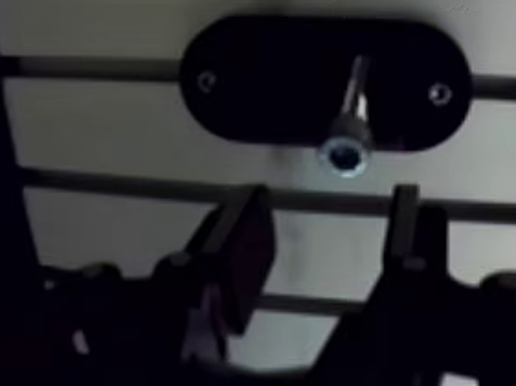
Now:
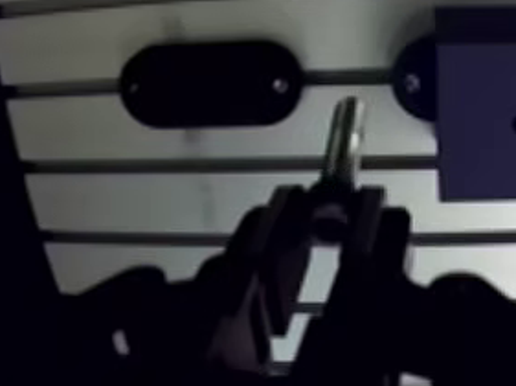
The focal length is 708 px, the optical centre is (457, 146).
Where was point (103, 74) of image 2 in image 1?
[156, 52]
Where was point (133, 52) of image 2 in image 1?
[205, 22]
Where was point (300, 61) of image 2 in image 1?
[469, 60]
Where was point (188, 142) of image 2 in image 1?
[277, 164]
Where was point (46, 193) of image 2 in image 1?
[51, 217]
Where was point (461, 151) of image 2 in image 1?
out of view
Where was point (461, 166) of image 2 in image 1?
out of view
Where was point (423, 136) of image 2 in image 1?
out of view
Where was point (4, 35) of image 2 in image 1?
out of view
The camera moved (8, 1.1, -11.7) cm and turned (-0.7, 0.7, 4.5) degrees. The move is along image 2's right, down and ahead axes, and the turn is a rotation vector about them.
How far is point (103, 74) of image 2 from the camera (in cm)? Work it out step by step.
Same point in image 1: (156, 52)
Lens distortion: too large to triangulate
Depth by eye ~ 35.9 cm
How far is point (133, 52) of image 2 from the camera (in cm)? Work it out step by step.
Same point in image 1: (205, 22)
Lens distortion: too large to triangulate
Depth by eye ~ 35.6 cm
